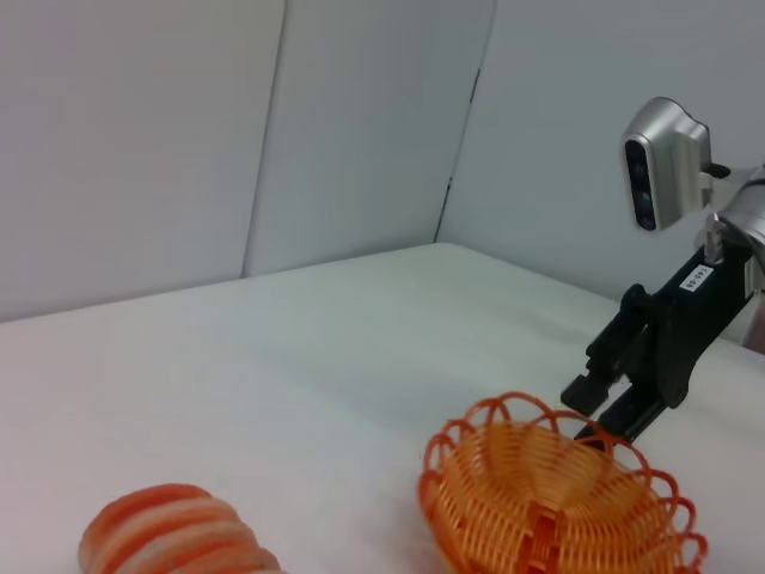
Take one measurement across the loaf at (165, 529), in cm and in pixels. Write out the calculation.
Actual size ≈ 5.7 cm
Edge pixels: (86, 529), (250, 529)
Size in pixels = 250 − 86 = 164 px
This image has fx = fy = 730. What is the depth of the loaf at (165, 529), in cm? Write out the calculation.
Depth = focal length × actual size ÷ size in pixels = 730 × 5.7 ÷ 164 = 25.4 cm
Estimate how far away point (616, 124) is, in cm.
82.9
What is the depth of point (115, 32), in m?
0.442
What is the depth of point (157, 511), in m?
0.257
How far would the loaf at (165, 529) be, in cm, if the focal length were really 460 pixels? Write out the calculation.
Depth = focal length × actual size ÷ size in pixels = 460 × 5.7 ÷ 164 = 16.0 cm
